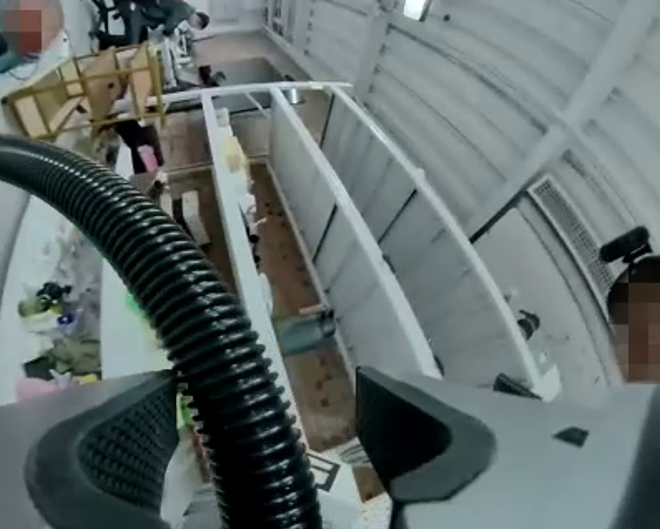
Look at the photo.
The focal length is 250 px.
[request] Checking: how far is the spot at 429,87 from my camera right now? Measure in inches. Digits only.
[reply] 79.6
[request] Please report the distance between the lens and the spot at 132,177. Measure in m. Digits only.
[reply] 0.794
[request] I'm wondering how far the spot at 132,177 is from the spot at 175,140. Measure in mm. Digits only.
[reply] 1380
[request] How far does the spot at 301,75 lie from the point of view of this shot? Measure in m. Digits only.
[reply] 3.005
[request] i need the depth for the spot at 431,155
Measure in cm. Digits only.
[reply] 228.5
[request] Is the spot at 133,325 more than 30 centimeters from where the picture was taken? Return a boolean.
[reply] true
